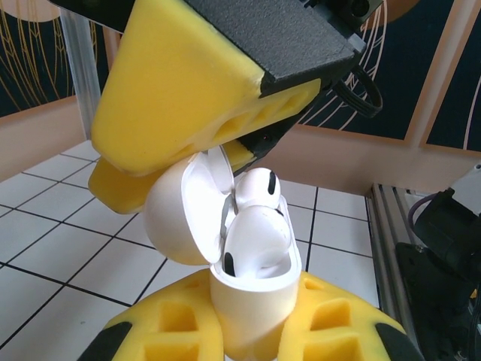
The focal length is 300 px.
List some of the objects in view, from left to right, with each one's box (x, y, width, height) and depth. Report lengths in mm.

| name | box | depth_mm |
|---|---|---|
| white earbud | [223, 205, 68, 73] | 65 |
| white earbud | [235, 168, 45, 43] | 91 |

